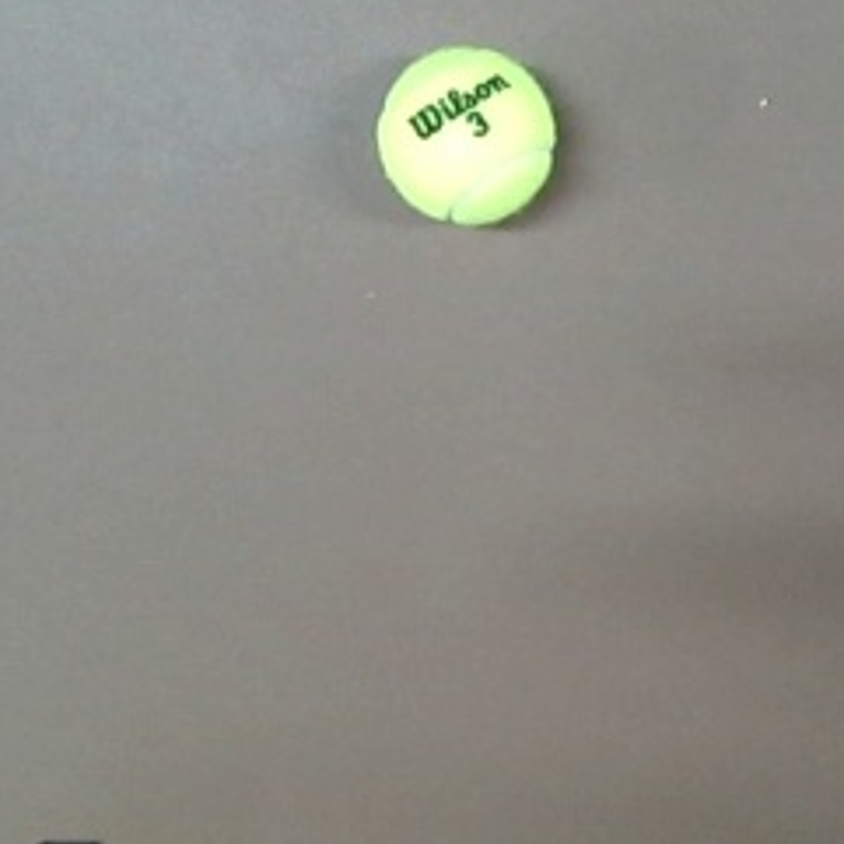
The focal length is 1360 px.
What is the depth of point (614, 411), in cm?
59.1
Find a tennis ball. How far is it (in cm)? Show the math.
Position in the image: (471, 141)
Edges: (376, 136), (558, 136)
Apparent size = 558 − 376 = 182 px
True size ≈ 7.0 cm
Distance = focal length × true size ÷ apparent size = 1360 × 7.0 ÷ 182 = 52.3 cm
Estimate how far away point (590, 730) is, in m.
0.62
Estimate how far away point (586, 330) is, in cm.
58.5
